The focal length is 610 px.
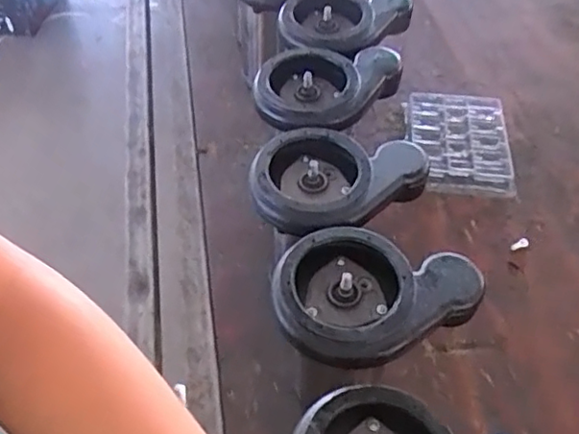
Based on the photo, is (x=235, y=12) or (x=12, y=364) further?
(x=235, y=12)

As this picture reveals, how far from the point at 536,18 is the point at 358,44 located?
1.548ft

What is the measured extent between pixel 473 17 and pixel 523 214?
423 millimetres

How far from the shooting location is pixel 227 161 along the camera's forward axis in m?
0.86

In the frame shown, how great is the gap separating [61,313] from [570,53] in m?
0.99

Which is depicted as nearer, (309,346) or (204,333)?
(309,346)

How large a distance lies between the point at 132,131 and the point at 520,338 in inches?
22.99

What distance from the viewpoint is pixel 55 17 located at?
7.924 feet

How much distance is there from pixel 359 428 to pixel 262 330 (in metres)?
0.27

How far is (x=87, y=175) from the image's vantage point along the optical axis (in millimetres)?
2157

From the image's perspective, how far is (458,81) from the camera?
2.960 feet

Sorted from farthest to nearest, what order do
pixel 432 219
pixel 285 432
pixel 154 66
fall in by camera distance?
1. pixel 154 66
2. pixel 432 219
3. pixel 285 432

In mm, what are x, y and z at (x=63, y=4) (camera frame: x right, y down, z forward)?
(-915, -862, 2451)

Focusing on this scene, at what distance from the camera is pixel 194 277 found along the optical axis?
2.335ft

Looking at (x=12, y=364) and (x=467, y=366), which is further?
(x=467, y=366)

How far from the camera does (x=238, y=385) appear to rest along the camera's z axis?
2.081 ft

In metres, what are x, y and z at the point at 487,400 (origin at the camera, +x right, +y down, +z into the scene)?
(0.209, 0.195, 0.655)

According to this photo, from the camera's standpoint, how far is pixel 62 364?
0.983 ft

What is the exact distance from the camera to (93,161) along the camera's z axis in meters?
2.12

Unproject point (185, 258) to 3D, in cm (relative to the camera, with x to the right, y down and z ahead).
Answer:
(-12.4, 5.0, 72.6)

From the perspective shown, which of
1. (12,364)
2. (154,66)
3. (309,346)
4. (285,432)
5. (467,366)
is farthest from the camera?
(154,66)

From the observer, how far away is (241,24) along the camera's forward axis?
0.97 m

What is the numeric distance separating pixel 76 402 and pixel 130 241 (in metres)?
0.47
